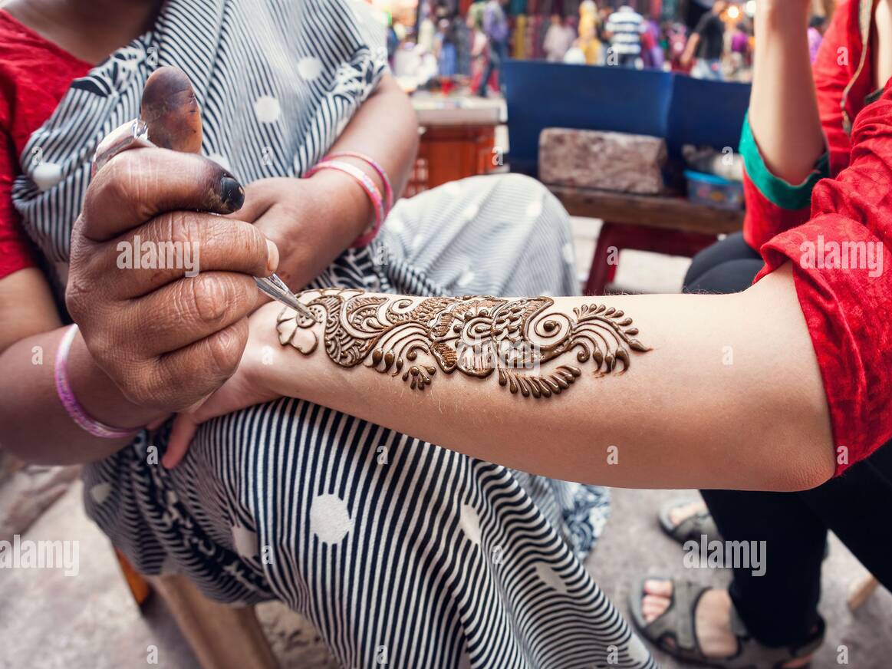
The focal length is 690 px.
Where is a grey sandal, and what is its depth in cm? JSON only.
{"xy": [748, 647], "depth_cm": 67.7}
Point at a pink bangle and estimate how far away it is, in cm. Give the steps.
Location: (75, 403)
Edge pixels: (59, 342), (103, 438)
Size in the image = √((103 − 59)² + (438 − 342)²) = 106 px
Actual size ≈ 6.5 cm
Depth = focal length × actual size ÷ size in the image = 690 × 6.5 ÷ 106 = 42.3 cm
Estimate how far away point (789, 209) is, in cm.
58.0
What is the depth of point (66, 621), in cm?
74.5
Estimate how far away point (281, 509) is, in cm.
41.3
